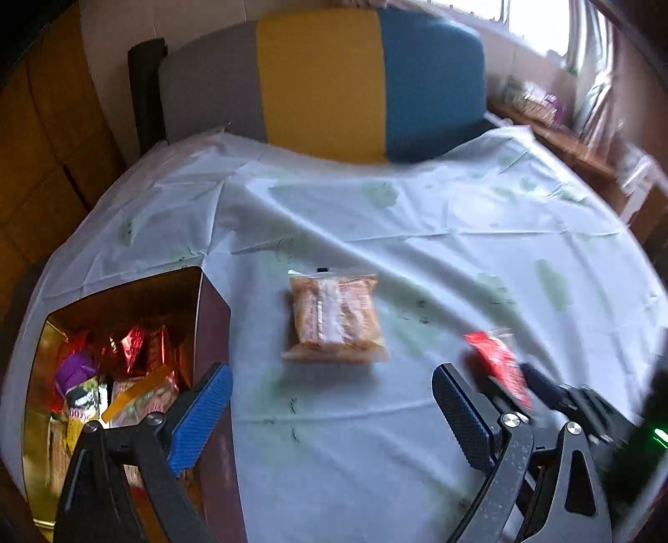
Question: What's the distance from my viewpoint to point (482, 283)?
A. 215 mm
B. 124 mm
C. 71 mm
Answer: A

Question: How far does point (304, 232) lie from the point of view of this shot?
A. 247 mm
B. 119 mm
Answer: A

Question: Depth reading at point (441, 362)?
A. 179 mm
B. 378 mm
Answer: A

